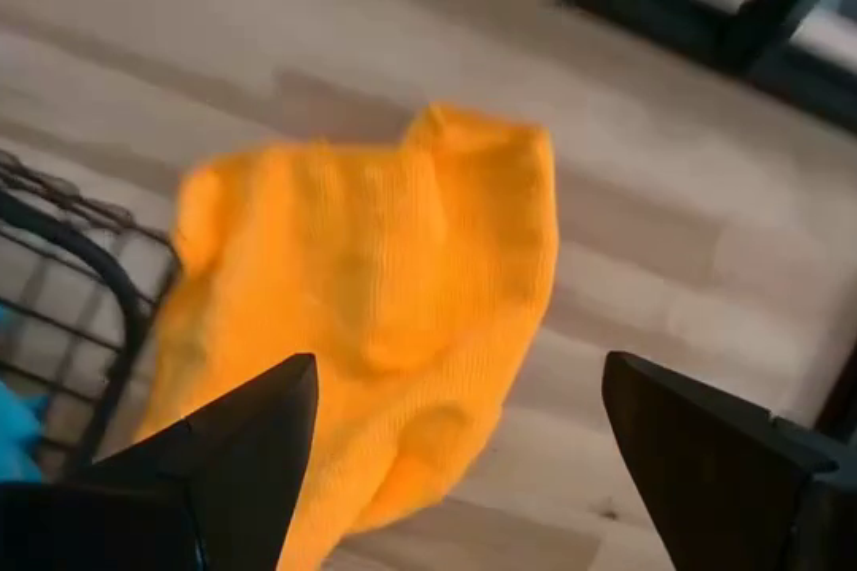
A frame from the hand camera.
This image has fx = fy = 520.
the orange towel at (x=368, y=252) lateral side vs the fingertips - Left.
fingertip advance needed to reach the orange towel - 12.3 centimetres.
